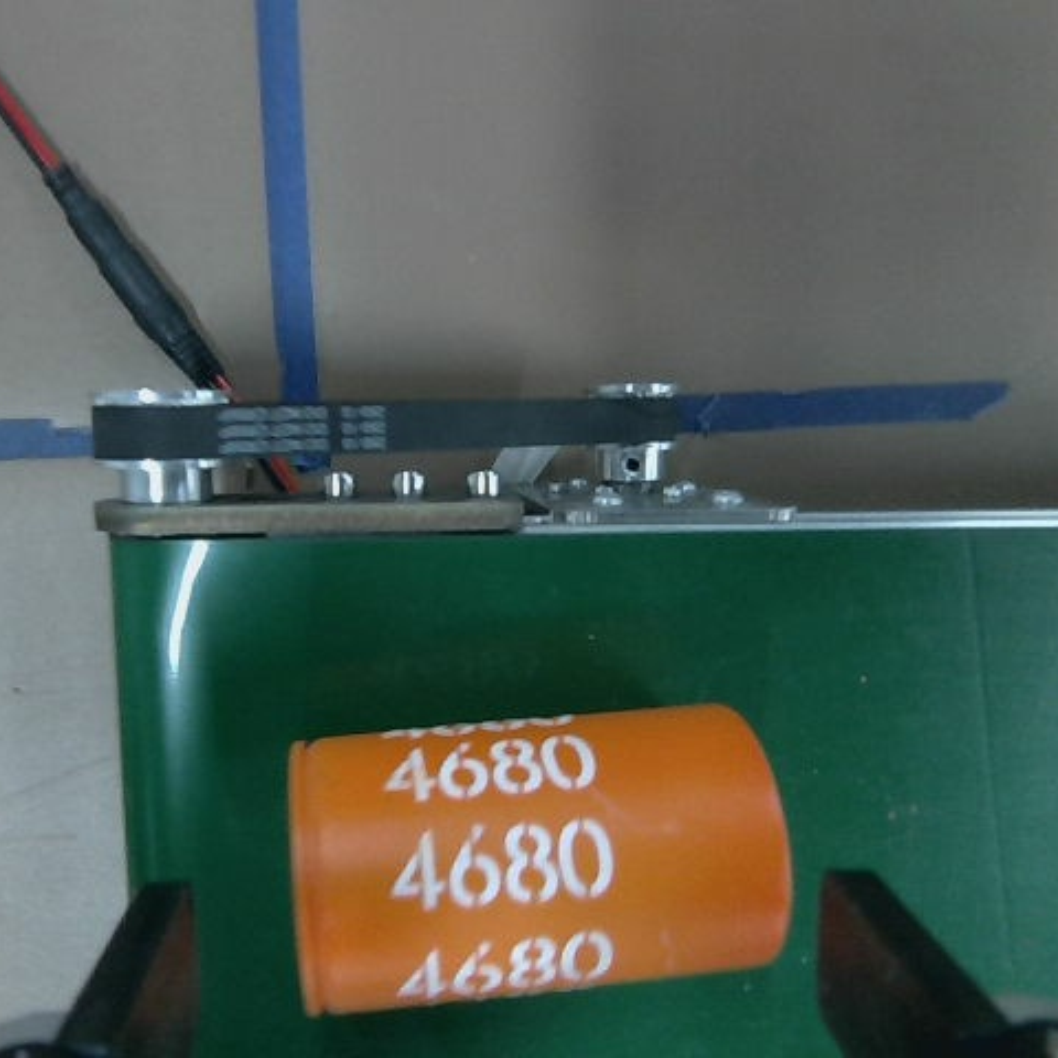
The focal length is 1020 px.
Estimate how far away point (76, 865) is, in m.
0.274
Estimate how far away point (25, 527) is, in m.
0.259
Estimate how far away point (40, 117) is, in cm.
24.5
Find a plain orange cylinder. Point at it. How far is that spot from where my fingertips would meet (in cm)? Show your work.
Where the fingertips would meet: at (497, 899), depth ≈ 16.0 cm
Plain orange cylinder: at (497, 858), depth ≈ 16.9 cm
Forward = object depth - fingertip depth = 16.9 - 16.0 = 0.9 cm
Right of the fingertips ≈ 0.1 cm
Down from the fingertips ≈ -0.4 cm
Total distance = √(forward² + right² + down²) = √(0.9² + 0.1² + (-0.4)²) = 1.0 cm
